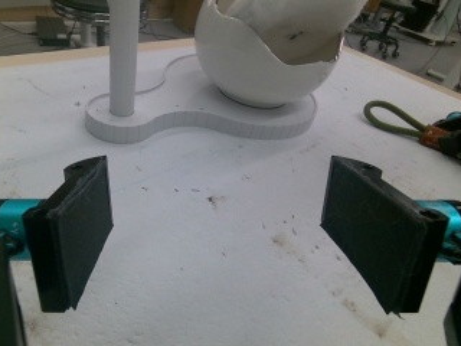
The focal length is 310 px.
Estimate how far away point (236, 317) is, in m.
0.156
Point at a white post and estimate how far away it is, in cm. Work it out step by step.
Position in the image: (127, 74)
Edges: (110, 58), (136, 58)
Span in the image = 136 - 110 = 26 px
Physical span: about 1.9 cm
Distance = focal length * physical span / span in the image = 310 * 1.9 / 26 = 22.7 cm
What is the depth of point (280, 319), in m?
0.160
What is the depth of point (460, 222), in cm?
7.4
